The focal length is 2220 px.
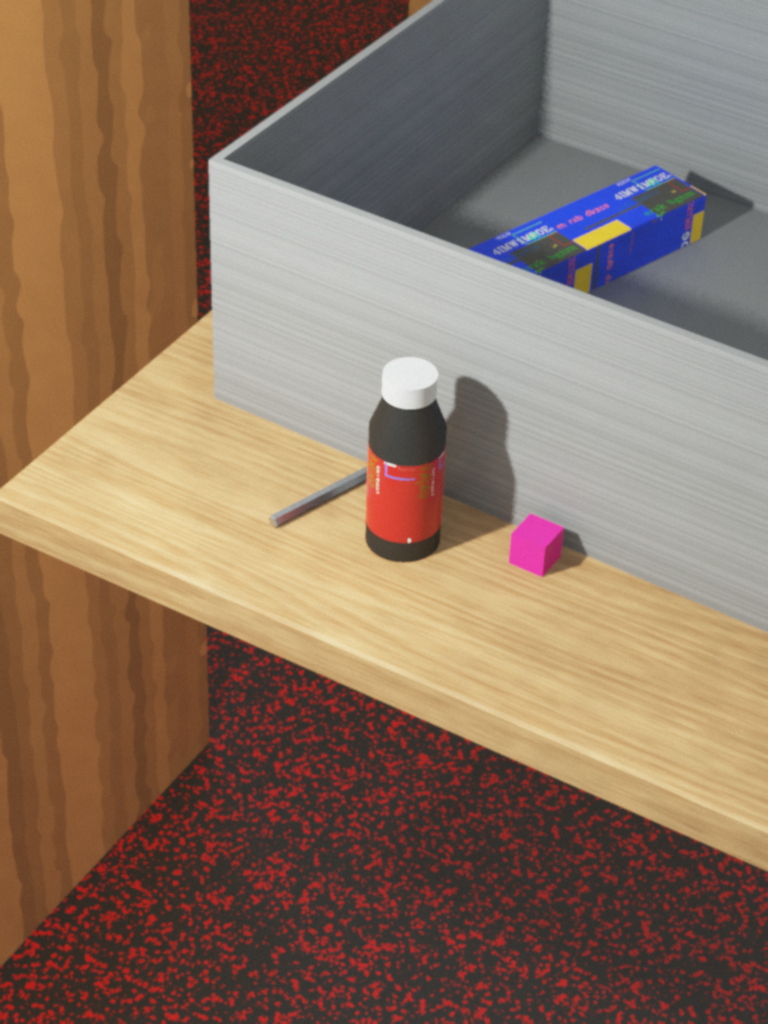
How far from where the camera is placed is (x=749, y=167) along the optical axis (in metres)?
1.552

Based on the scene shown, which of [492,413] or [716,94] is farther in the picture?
[716,94]

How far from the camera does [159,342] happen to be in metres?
2.044

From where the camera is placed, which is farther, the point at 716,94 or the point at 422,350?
the point at 716,94

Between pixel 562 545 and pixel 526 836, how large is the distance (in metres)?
1.123

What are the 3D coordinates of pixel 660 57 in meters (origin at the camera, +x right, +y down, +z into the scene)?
(0.192, -0.315, 1.544)

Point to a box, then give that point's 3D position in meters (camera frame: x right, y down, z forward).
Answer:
(605, 231), at (0.146, -0.186, 1.471)

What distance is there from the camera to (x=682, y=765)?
1152mm

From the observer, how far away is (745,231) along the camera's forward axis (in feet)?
5.071

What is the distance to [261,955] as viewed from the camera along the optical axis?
222.5cm

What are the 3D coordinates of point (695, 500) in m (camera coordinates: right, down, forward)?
(0.169, -0.006, 1.210)

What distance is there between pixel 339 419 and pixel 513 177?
0.340 metres

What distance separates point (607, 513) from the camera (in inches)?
49.27

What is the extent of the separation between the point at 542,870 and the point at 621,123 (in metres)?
0.980

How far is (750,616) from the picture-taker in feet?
4.047

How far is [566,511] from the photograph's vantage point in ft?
4.161

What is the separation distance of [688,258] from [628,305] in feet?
0.244

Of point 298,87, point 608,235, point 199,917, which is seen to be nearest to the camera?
point 608,235
